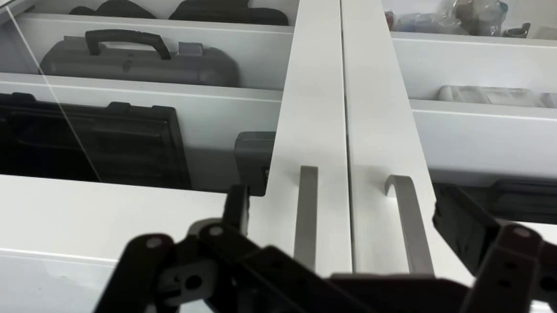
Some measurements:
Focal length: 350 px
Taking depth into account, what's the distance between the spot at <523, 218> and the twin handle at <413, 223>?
33.1 cm

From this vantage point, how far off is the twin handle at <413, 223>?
22.6 cm

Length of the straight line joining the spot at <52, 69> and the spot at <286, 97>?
46.7 cm

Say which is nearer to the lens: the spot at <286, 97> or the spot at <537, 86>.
the spot at <286, 97>

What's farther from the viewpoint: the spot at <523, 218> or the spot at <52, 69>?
the spot at <52, 69>

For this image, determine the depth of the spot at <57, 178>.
52.0 cm

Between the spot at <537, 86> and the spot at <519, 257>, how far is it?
68.0 cm

